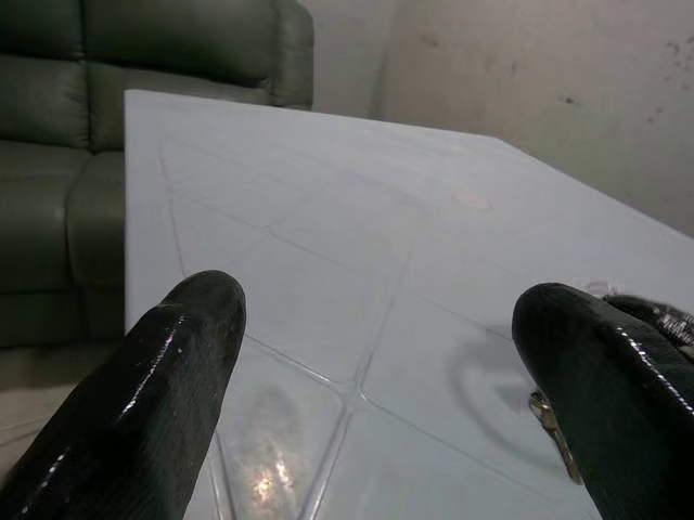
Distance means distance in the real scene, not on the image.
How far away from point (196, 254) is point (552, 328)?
0.840 ft

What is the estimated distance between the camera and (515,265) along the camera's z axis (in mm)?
398

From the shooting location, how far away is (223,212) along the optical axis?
36.4 cm

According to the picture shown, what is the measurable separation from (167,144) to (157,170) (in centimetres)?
8.9

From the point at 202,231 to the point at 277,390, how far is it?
0.545ft

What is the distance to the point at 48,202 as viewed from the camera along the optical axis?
0.88m

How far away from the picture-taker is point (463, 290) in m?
0.33

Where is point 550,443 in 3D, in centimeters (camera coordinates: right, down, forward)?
(9.5, 9.0, 21.5)

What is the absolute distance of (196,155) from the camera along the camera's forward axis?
47.8 cm

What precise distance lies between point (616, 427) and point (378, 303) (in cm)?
22.4

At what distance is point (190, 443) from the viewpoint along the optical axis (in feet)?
0.24

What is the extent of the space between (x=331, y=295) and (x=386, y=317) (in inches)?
1.53

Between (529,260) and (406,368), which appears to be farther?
(529,260)

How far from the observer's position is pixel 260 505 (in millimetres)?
157

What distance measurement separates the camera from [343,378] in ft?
0.73

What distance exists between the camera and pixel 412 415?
21.2 cm

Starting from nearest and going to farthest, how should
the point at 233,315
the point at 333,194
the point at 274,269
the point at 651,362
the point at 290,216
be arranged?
the point at 651,362 → the point at 233,315 → the point at 274,269 → the point at 290,216 → the point at 333,194

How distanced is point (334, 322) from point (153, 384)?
0.671 feet

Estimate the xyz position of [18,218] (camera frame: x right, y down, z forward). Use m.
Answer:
(-0.644, -0.079, 0.844)

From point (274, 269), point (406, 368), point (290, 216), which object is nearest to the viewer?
point (406, 368)

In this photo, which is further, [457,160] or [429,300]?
[457,160]

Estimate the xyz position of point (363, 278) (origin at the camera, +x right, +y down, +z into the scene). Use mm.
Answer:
(7, 14, 317)

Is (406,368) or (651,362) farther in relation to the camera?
(406,368)
